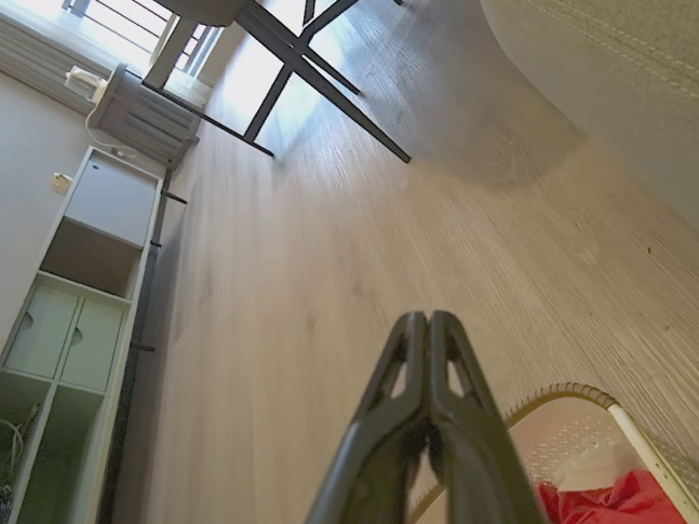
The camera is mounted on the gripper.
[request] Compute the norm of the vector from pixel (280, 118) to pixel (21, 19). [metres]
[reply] 2.36 m
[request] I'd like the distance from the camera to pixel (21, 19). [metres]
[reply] 3.46 m
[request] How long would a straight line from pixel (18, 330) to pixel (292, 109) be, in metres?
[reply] 1.15 m
